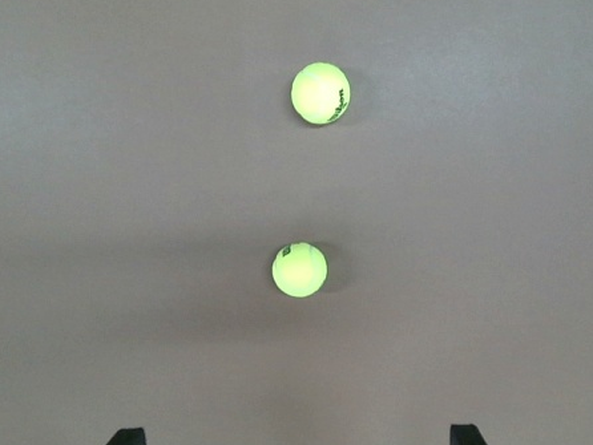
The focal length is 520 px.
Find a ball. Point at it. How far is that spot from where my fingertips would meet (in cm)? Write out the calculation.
Where the fingertips would meet: pixel (298, 435), depth ≈ 16.4 cm
Ball: pixel (319, 87), depth ≈ 57.0 cm
Forward = object depth − fingertip depth = 57.0 − 16.4 = 40.6 cm
Right of the fingertips ≈ -0.3 cm
Down from the fingertips ≈ -23.8 cm
Distance = √(forward² + right² + down²) = √(40.6² + (-0.3)² + (-23.8)²) = 47.1 cm
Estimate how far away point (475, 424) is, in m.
0.709
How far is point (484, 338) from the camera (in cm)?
68.2
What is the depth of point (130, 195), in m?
0.664
